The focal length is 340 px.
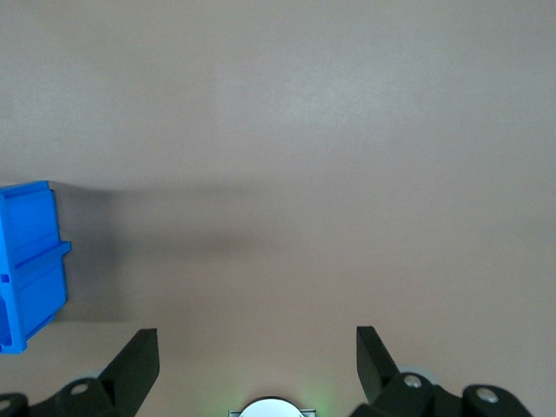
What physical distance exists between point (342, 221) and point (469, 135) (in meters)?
0.27

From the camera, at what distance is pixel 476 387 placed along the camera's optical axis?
3.88 inches

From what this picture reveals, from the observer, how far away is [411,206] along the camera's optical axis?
625 mm

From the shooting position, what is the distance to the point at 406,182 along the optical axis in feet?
2.02

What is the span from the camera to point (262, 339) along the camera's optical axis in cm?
68.5

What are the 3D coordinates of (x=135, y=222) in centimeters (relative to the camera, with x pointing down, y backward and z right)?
(2.4, -62.8, -27.0)

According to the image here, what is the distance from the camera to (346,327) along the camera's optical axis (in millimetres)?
681

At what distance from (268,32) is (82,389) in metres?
0.58

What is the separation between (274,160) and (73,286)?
46.7 cm

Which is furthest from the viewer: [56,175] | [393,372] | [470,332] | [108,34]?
[470,332]

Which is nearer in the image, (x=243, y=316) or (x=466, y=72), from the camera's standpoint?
(x=466, y=72)

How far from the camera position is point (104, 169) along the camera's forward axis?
1.989 feet

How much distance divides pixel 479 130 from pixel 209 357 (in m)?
0.68

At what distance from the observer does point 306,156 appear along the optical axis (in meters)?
0.60

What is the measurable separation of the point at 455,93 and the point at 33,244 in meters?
0.76

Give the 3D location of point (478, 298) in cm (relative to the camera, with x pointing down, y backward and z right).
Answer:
(17.8, -66.9, 39.7)

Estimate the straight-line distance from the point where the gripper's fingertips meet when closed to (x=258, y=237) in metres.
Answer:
0.47

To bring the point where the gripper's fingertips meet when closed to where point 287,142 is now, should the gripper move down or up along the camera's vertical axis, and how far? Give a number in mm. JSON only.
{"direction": "up", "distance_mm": 180}

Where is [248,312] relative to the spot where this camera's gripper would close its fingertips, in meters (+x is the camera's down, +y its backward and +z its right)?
(0.145, -0.508, -0.053)

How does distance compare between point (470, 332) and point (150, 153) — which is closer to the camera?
point (150, 153)

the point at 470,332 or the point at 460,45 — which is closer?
the point at 460,45

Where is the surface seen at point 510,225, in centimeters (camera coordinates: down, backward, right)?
(3.0, -63.5, 43.9)

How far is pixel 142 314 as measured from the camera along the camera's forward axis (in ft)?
2.20

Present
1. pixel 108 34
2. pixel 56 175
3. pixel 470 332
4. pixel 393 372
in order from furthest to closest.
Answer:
pixel 470 332, pixel 56 175, pixel 108 34, pixel 393 372

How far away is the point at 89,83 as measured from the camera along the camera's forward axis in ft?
1.88

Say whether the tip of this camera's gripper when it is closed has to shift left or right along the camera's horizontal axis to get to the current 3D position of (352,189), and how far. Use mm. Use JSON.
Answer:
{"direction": "right", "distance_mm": 143}

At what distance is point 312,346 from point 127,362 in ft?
2.05
